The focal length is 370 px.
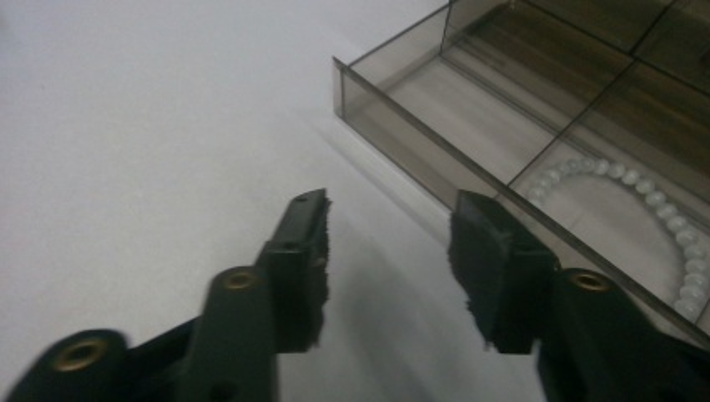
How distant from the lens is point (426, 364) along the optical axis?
112 millimetres

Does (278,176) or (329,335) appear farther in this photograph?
(278,176)

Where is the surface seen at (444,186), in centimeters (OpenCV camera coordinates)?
(3.3, -0.5, 13.5)

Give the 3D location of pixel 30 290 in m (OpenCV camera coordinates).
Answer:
(-0.107, 0.030, 0.120)

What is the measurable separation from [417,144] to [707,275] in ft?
0.367

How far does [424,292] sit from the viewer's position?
0.407 ft

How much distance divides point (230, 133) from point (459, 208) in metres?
0.109

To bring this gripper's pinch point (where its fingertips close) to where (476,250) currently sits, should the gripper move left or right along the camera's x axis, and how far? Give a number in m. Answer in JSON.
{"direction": "right", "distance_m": 0.019}

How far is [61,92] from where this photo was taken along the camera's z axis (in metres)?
0.168

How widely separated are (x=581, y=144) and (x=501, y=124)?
1.39 inches

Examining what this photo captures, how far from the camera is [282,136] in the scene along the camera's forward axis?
0.519ft

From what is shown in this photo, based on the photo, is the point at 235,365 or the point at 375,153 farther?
the point at 375,153

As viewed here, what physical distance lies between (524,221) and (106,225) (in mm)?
141

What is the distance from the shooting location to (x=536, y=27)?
0.198m

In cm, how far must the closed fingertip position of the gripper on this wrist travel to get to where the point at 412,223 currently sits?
2.9

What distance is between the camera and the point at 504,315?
0.071 meters

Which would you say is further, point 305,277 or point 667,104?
point 667,104

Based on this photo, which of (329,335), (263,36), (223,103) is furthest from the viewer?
(263,36)

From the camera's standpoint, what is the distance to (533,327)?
72 millimetres

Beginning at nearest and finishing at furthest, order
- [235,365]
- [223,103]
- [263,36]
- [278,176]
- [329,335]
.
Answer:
[235,365] < [329,335] < [278,176] < [223,103] < [263,36]

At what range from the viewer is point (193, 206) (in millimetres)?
138

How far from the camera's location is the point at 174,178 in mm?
145

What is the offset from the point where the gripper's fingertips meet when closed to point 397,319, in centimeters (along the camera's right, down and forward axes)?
(0.5, 3.2, 0.6)

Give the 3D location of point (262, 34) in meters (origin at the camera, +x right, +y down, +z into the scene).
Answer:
(-0.050, -0.090, 0.196)

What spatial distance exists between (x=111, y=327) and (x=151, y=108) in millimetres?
98

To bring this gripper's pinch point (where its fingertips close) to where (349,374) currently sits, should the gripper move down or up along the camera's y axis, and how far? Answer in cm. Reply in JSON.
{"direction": "down", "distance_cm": 4.6}

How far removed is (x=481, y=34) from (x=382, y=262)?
0.141 meters
